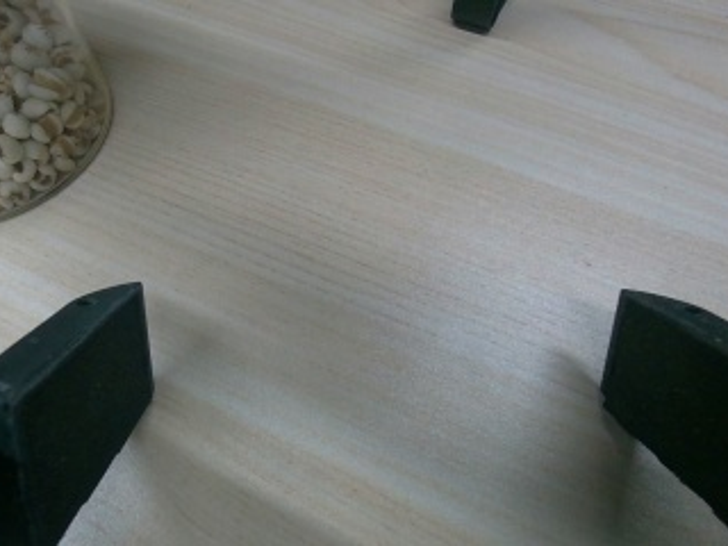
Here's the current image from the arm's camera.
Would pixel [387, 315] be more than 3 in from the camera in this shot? Yes
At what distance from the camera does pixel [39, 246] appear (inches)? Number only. 4.3
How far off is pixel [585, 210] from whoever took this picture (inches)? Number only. 4.8
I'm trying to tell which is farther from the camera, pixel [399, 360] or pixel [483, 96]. pixel [483, 96]
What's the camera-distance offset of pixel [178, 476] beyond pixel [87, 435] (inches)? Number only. 1.0
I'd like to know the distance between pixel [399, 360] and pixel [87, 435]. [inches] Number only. 2.3
